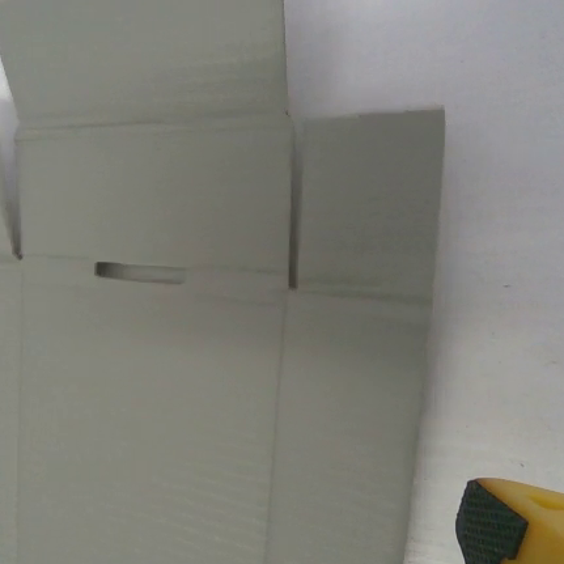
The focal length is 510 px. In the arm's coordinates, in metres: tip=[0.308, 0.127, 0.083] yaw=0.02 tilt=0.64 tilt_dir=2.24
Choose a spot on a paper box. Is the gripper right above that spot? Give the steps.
Paper box: pixel (148, 391)
Going straight down, the gripper lands at: (312, 439)
Offset right in the image ≈ -0.057 m
Offset up in the image ≈ 0.013 m
Image right, in the arm's axes = (cos(yaw), sin(yaw)) = (cos(0.02), sin(0.02)) = (1.000, 0.020)
Image up, in the arm's axes = (-sin(yaw), cos(yaw)) = (-0.020, 1.000)
Move = offset right × image right + offset up × image up = -0.057 × (1.000, 0.020) + 0.013 × (-0.020, 1.000) = (-0.057, 0.012) m
Goal = tip + move = (0.308, 0.127) + (-0.057, 0.012) = (0.251, 0.139) m
Distance to move = √((-0.057)² + 0.012²) = 0.058 m
Lined up (within 0.02 m)? 0.058 ≥ 0.02, so no
